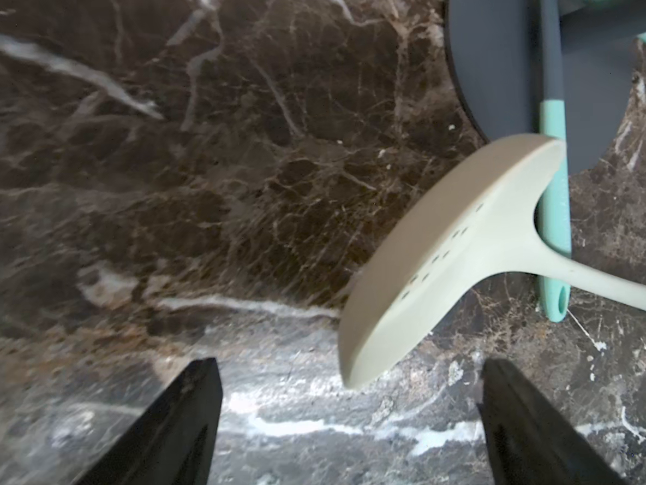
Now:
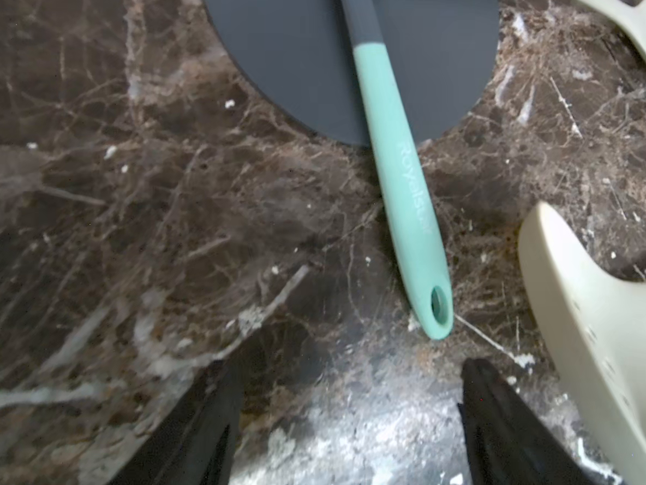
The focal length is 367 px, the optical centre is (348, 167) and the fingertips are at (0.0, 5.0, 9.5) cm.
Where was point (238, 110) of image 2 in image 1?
[456, 133]
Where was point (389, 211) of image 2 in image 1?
[546, 226]
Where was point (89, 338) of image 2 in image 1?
[361, 281]
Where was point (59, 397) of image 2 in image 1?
[342, 316]
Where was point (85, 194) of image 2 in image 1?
[366, 182]
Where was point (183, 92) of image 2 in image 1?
[426, 114]
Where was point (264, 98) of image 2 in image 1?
[473, 126]
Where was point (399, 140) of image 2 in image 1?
[561, 176]
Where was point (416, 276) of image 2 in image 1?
[557, 276]
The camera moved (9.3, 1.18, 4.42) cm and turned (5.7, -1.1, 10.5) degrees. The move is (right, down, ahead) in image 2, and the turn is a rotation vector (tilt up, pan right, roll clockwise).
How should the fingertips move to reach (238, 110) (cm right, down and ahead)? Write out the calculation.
Match in image 1: (456, 133)
Lens distortion: small
Without the rotation = (456, 133) rotated by (-5.7, 1.1, -10.5) degrees = (458, 150)
Shift in x = 458 - 238 = 220 px
Pixels from centre = 458 - 348 = 110 px
Depth = (focal length × move right - pixels from centre × move ahead) / shift = (367 × 9.3 - 110 × 4.42) / 220 = (3413.1 - 486.2) / 220 = 2926.9 / 220 = 13.3 cm
Right of the camera ≈ -4.0 cm
Down from the camera ≈ -1.9 cm
From the fingertips = (right, down, depth) - fingertips = (-4.0, -1.9, 13.3) - (0.0, 5.0, 9.5) = (-4.0, -6.9, 3.8) cm
Would closing now pinch that exact spot? no
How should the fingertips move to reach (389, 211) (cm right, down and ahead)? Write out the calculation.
Match in image 1: (546, 226)
Lens distortion: small
Without the rotation = (546, 226) rotated by (-5.7, 1.1, -10.5) degrees = (570, 226)
Shift in x = 570 - 389 = 181 px
Pixels from centre = 570 - 348 = 222 px
Depth = (focal length × move right - pixels from centre × move ahead) / shift = (367 × 9.3 - 222 × 4.42) / 181 = (3413.1 - 981.24) / 181 = 2431.86 / 181 = 13.4 cm
Right of the camera = (x - centre x) × depth / focal length = (389 - 348) × 13.4 / 367 = 1.5 cm
Down from the camera = (y - centre y) × depth / focal length = (211 - 167) × 13.4 / 367 = 1.6 cm
From the fingertips = (right, down, depth) - fingertips = (1.5, 1.6, 13.4) - (0.0, 5.0, 9.5) = (1.5, -3.4, 3.9) cm
Would closing now pinch that exact spot? no
